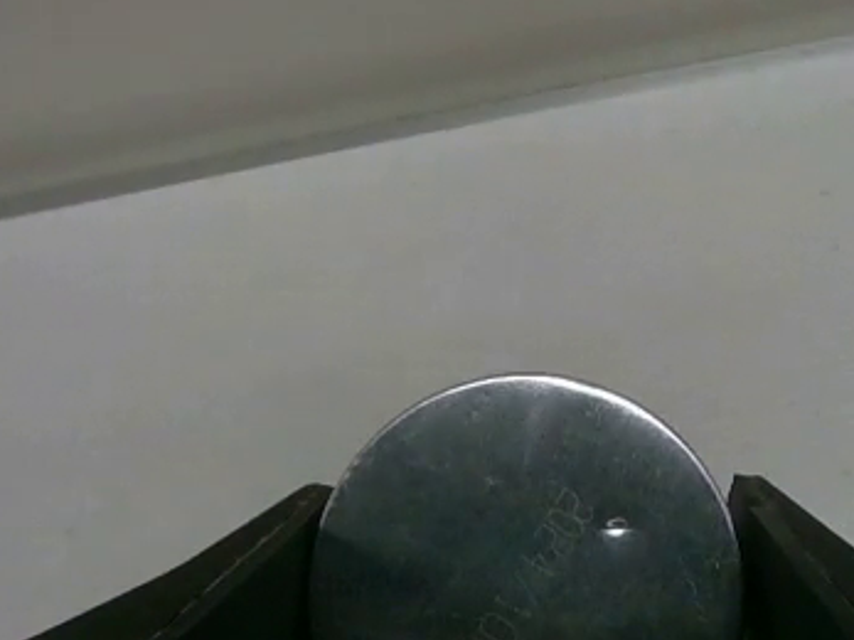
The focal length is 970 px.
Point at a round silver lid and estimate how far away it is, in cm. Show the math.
Pixel: (527, 589)
Endpoints: (311, 599), (739, 599)
Size in pixels = 739 - 311 = 428 px
True size ~ 5.5 cm
Distance from the camera = focal length * true size / size in pixels = 970 * 5.5 / 428 = 12.5 cm
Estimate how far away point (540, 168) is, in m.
0.49
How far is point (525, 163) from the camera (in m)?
0.50
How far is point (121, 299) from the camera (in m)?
0.50
